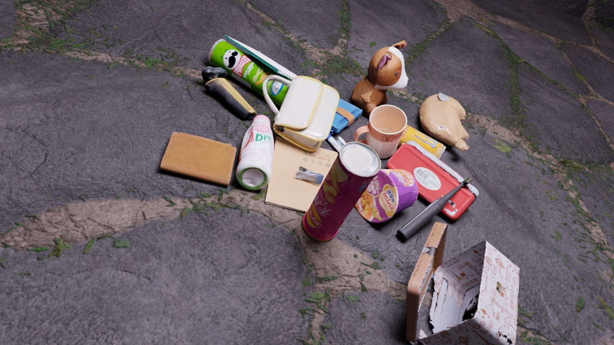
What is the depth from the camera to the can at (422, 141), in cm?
109.7
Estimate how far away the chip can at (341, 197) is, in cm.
75.5
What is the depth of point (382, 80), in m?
1.066
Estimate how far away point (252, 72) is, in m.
1.053
